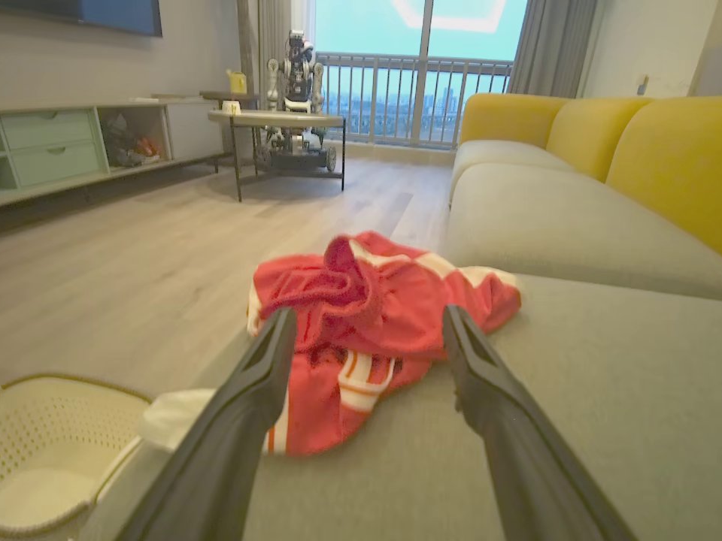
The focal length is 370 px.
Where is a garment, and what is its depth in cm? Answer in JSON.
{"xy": [368, 291], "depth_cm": 30.3}
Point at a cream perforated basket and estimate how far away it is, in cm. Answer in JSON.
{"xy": [13, 474], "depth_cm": 58.7}
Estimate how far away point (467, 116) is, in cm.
280.2
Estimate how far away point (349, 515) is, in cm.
21.8
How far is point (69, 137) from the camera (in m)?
1.669
